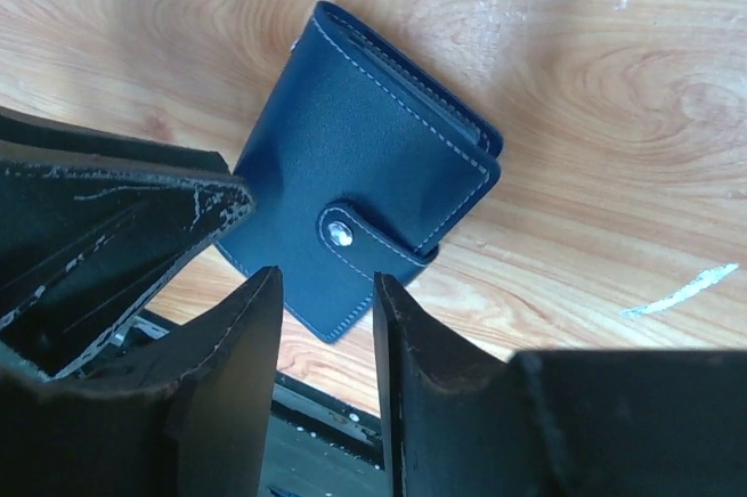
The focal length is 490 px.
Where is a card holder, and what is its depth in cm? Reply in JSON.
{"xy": [368, 169], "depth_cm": 15.5}
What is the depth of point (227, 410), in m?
0.08
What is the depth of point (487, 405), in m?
0.04
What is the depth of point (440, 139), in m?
0.14
